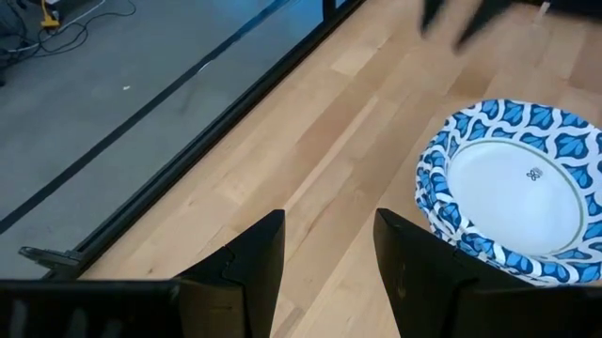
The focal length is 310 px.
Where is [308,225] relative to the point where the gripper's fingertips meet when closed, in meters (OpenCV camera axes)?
(-0.005, 0.044, 0.248)

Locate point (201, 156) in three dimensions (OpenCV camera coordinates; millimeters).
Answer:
(-142, -23, 423)

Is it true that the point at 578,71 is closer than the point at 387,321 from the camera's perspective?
No

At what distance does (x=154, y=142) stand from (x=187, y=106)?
11.77 inches

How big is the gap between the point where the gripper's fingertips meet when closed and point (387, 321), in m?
0.236

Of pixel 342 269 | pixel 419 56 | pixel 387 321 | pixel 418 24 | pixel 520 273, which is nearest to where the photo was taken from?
pixel 520 273

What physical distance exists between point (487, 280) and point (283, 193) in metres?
0.330

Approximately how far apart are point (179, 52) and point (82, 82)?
68.8cm

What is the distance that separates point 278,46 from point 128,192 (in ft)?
4.351

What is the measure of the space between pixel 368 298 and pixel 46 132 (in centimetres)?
227.1

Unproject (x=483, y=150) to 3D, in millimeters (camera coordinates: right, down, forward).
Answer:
(198, -24, 333)

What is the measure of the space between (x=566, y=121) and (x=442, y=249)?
0.327 m

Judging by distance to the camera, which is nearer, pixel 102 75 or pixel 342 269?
pixel 342 269

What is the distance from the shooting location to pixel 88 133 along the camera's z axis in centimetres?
180.0

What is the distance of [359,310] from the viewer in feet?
0.996

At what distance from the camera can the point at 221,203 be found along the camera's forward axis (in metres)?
0.385

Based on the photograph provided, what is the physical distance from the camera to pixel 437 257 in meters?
0.070

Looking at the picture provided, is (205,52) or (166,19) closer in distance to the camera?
(205,52)

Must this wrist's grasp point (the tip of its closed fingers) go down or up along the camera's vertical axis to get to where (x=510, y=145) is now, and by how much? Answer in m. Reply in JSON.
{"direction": "up", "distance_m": 0.048}

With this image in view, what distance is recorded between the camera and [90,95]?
78.67 inches

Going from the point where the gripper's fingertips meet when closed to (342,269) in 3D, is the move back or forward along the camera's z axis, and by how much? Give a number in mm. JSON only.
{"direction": "forward", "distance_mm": 217}

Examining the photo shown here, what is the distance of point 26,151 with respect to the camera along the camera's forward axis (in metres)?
1.770

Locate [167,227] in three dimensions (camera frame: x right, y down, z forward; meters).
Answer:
(-0.167, 0.068, 0.373)

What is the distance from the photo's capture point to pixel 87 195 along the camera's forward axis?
1.558 metres

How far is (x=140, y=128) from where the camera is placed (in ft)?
5.851

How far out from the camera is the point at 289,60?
1.642 ft

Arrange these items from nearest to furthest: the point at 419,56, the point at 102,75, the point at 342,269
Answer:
the point at 342,269 → the point at 419,56 → the point at 102,75
